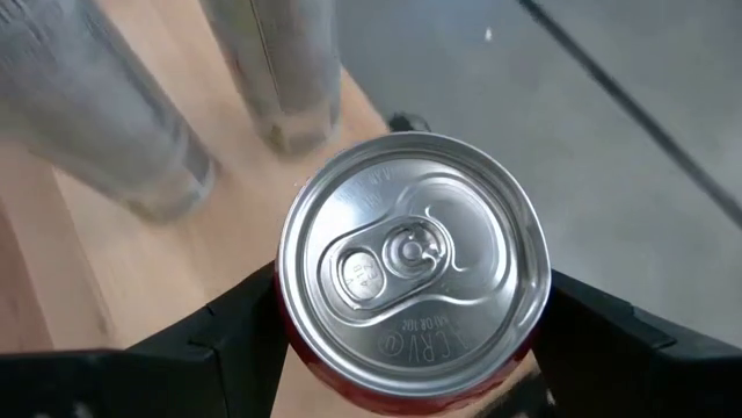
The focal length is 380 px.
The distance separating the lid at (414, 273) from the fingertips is 2.8 centimeters.
